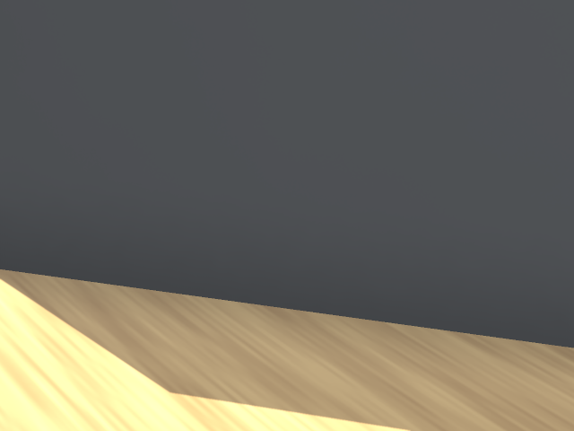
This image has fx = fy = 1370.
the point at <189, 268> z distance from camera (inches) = 18.7
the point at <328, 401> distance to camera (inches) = 15.7
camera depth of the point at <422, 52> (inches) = 16.9
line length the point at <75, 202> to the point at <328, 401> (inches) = 5.2
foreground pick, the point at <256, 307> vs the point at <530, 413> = point at <530, 413>
